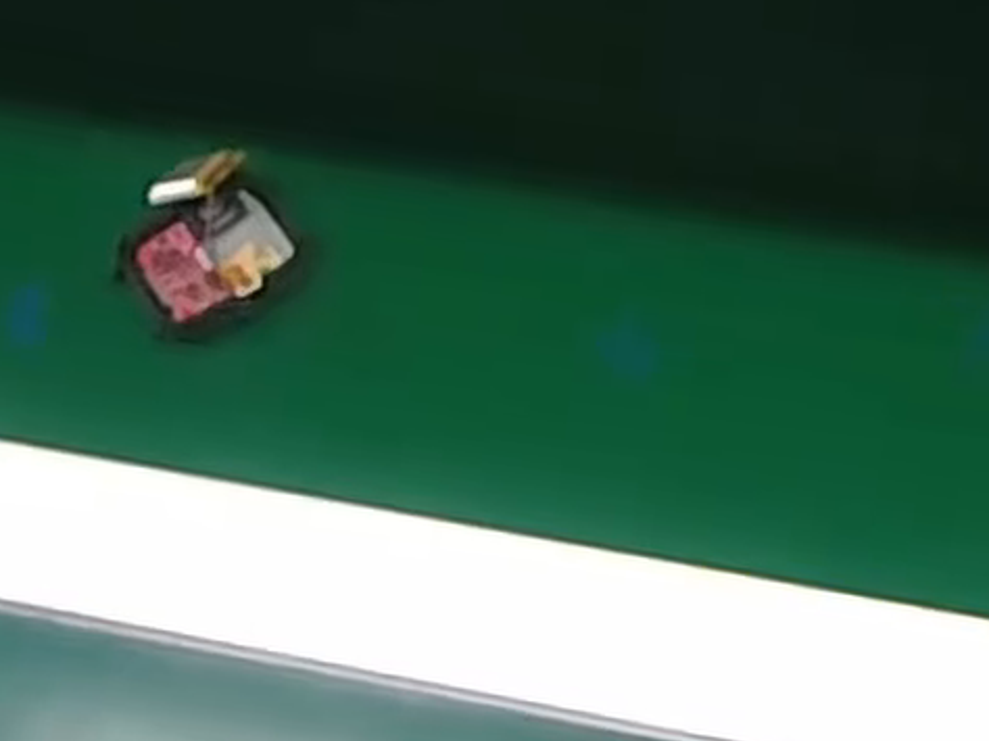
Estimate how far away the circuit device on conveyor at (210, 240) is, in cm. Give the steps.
Opposite edges: (136, 288), (272, 202)
Real span ≈ 4.2 cm
Span in pixels = sqrt((272 - 136)^2 + (288 - 202)^2) = 161 px
Focal length ≈ 1510 px
Depth = focal length * real span / span in pixels = 1510 * 4.2 / 161 = 39.4 cm
